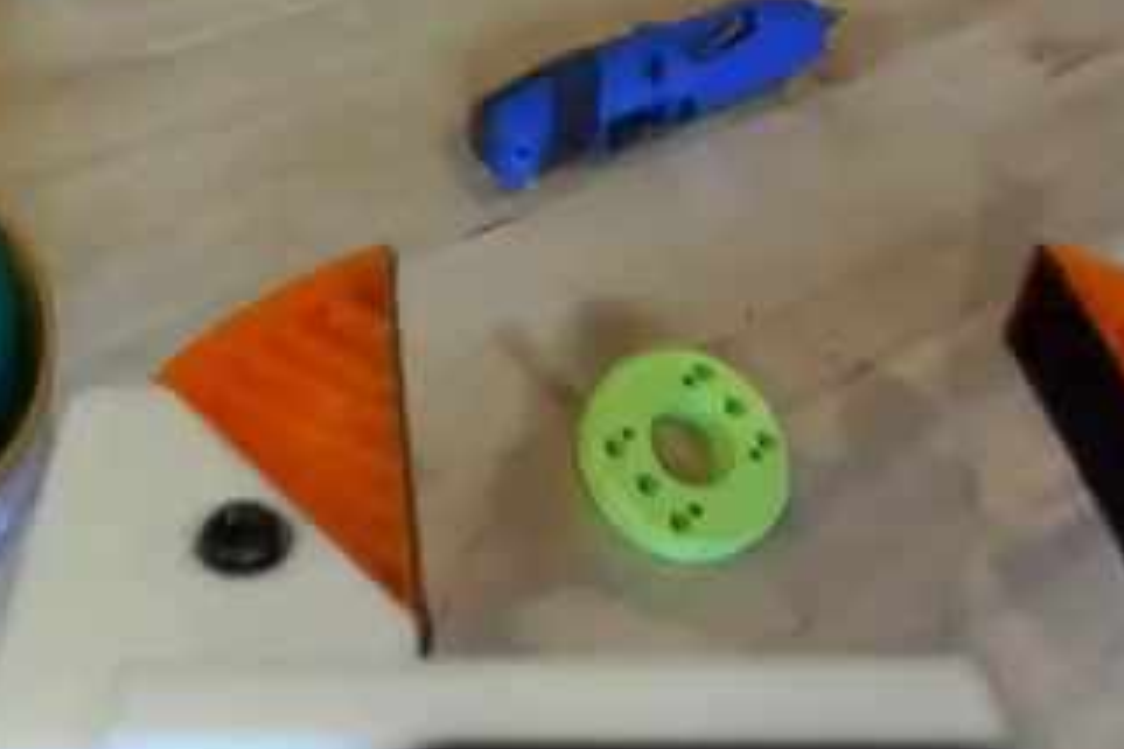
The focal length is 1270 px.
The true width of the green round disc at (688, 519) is 9 centimetres.
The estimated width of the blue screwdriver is 5 centimetres.
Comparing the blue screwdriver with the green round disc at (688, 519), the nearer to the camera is the green round disc.
